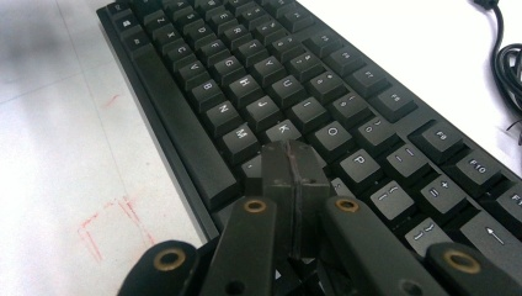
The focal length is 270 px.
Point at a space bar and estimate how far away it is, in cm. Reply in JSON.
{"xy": [214, 181], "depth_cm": 12.2}
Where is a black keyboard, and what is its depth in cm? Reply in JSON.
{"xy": [249, 78], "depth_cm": 15.0}
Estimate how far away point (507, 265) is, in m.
0.096
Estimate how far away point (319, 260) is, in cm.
7.6
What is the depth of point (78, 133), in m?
0.162
